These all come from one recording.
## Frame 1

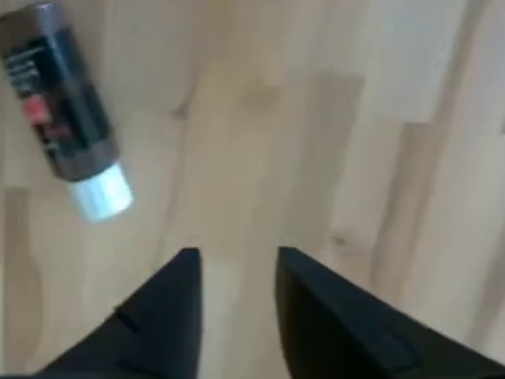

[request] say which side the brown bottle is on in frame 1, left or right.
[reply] left
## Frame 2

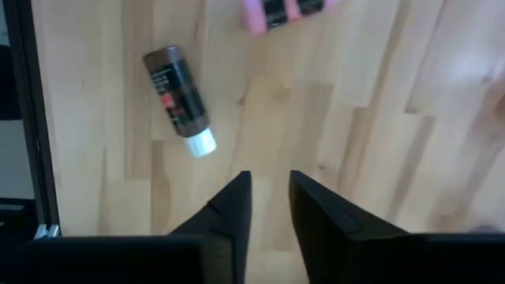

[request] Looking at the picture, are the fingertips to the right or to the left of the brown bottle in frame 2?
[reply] right
